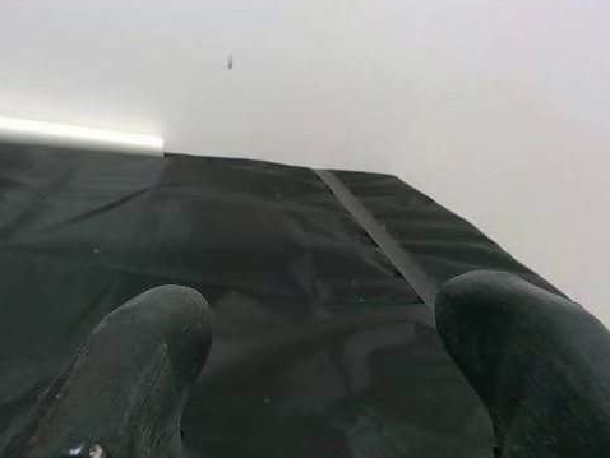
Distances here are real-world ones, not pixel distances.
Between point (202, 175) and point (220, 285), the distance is 230 mm.
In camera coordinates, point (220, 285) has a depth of 294 mm.
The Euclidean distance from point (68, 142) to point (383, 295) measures 406 mm.
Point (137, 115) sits 587 mm from the camera.
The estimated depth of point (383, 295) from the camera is 318 mm.
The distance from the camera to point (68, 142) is 551 mm.
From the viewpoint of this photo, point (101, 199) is 401 mm away.
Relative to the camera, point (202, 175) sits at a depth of 502 mm.
